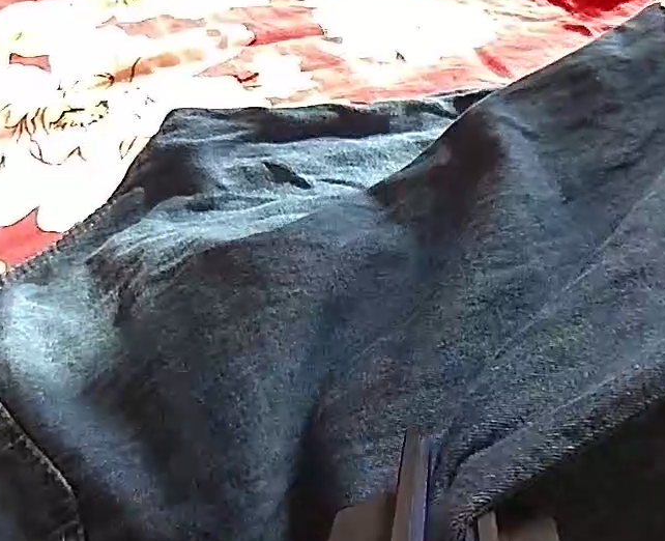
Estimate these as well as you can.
Quick one: depth of the spot at (1, 107)?
Answer:
around 28 cm
What's the depth of the spot at (44, 362) in this frame?
Answer:
around 16 cm
How far away does the spot at (165, 500) sit from the point where this was shot?
Answer:
around 13 cm
